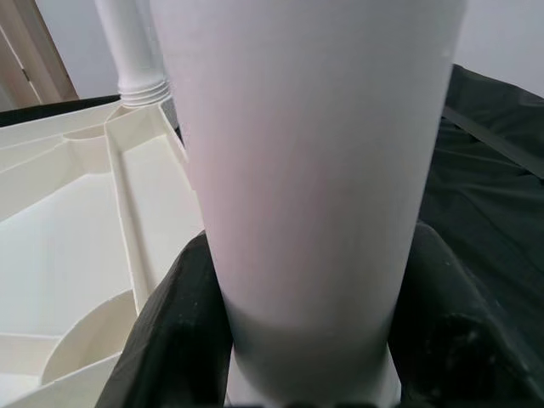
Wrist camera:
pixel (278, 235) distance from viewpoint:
5.1 centimeters.
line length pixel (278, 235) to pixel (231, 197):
0.9 centimeters.
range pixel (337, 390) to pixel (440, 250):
3.4 centimeters.
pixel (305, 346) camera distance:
6.0 centimeters.
